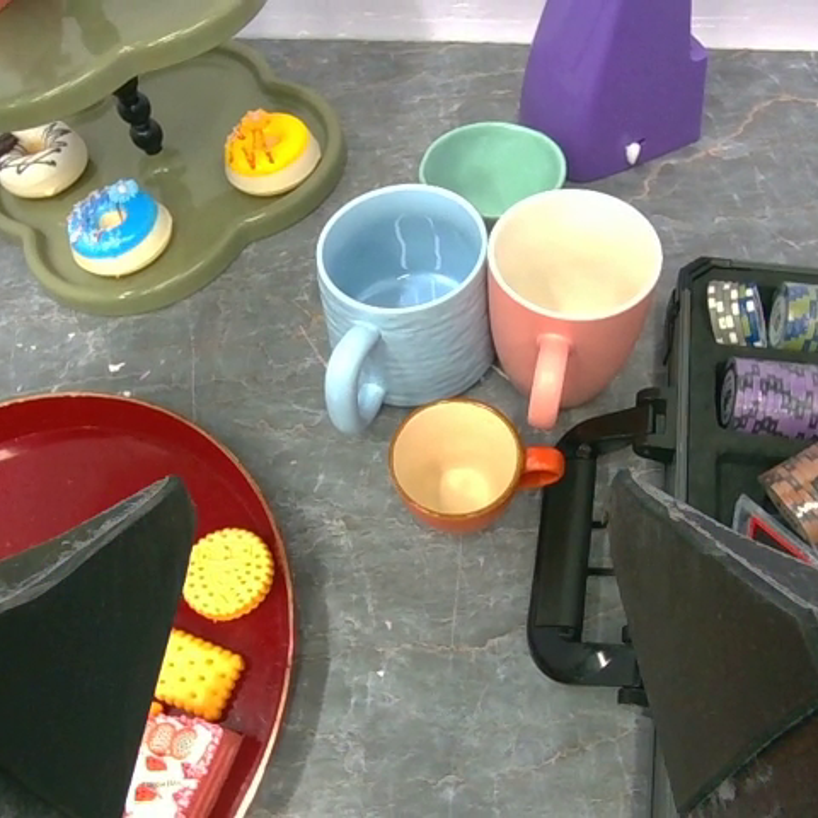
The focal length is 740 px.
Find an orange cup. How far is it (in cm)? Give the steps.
Position in the image: (460, 460)
Endpoints: (403, 500), (514, 427)
Span in the image = √((514 − 403)² + (500 − 427)²) = 133 px
Actual span ≈ 6.4 cm
Depth = focal length × actual span ÷ span in the image = 740 × 6.4 ÷ 133 = 35.6 cm
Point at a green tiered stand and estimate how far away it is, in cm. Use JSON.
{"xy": [65, 60], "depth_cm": 40.4}
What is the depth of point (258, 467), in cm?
42.4
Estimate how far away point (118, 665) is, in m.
0.110
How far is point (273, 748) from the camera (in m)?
0.346
